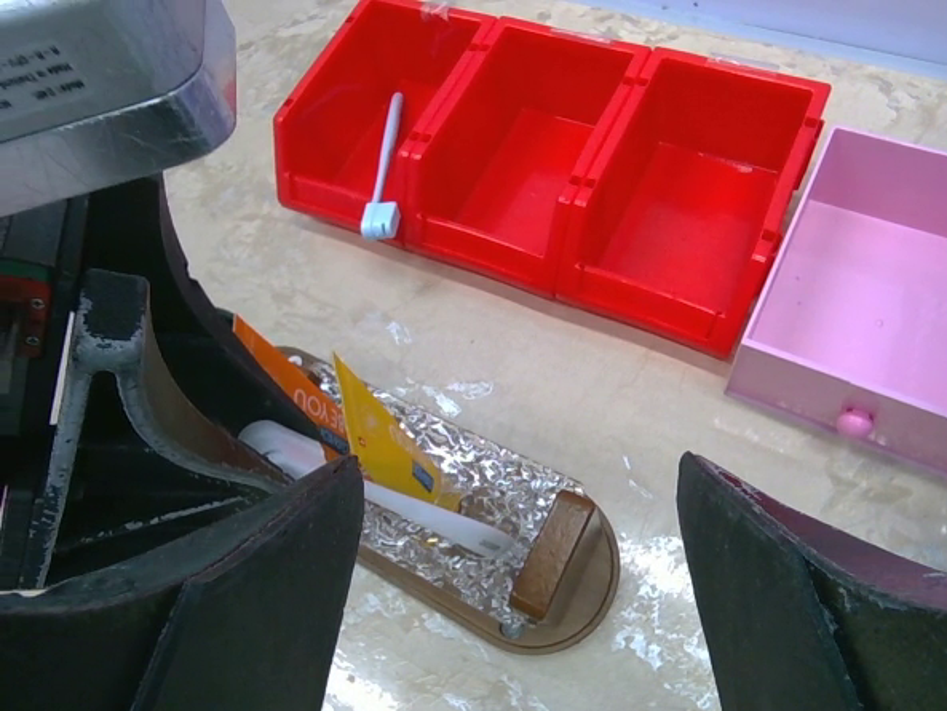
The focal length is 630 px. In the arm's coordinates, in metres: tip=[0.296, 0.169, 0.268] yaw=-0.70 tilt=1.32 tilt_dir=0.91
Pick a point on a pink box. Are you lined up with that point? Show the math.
Pink box: pixel (882, 339)
Going straight down, the gripper lands at: (578, 578)
Error right in the picture ≈ 0.196 m
Error up in the picture ≈ 0.156 m
Picture right, in the arm's axes = (cos(yaw), sin(yaw)) = (cos(-0.70), sin(-0.70)) = (0.765, -0.644)
Picture up, in the arm's axes = (-sin(yaw), cos(yaw)) = (0.644, 0.765)
Move = error right × picture right + error up × picture up = 0.196 × (0.765, -0.644) + 0.156 × (0.644, 0.765) = (0.250, -0.007) m
Target = tip + move = (0.296, 0.169) + (0.250, -0.007) = (0.546, 0.162) m
Length of the move = √(0.250² + (-0.007)²) = 0.250 m
Lined up (within 0.02 m)? 0.250 ≥ 0.02, so no
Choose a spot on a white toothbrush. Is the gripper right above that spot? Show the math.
White toothbrush: pixel (296, 454)
Going straight down, the gripper lands at: (578, 578)
Error right in the picture ≈ -0.081 m
Error up in the picture ≈ 0.022 m
Picture right, in the arm's axes = (cos(yaw), sin(yaw)) = (cos(-0.70), sin(-0.70)) = (0.765, -0.644)
Picture up, in the arm's axes = (-sin(yaw), cos(yaw)) = (0.644, 0.765)
Move = error right × picture right + error up × picture up = -0.081 × (0.765, -0.644) + 0.022 × (0.644, 0.765) = (-0.048, 0.069) m
Target = tip + move = (0.296, 0.169) + (-0.048, 0.069) = (0.248, 0.238) m
Length of the move = √((-0.048)² + 0.069²) = 0.084 m
Lined up (within 0.02 m)? 0.084 ≥ 0.02, so no
